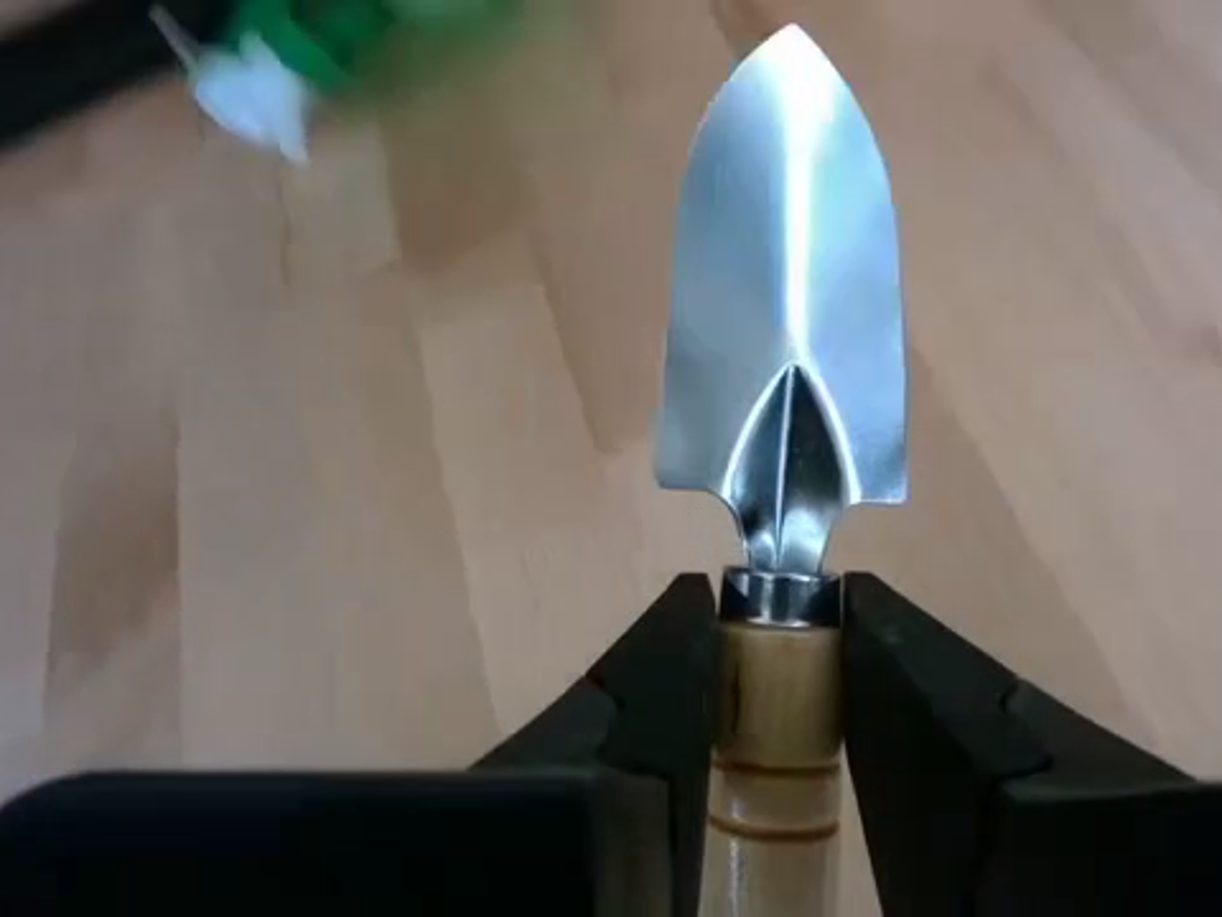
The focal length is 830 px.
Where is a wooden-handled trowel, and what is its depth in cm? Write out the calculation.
Position in the image: (785, 373)
Edge pixels: (655, 471), (905, 471)
Span in pixels = 905 - 655 = 250 px
True span ~ 3.2 cm
Distance from the camera = focal length * true span / span in pixels = 830 * 3.2 / 250 = 10.6 cm
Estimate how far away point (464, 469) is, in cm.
25.3
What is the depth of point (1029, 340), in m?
0.225
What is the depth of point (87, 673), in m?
0.255
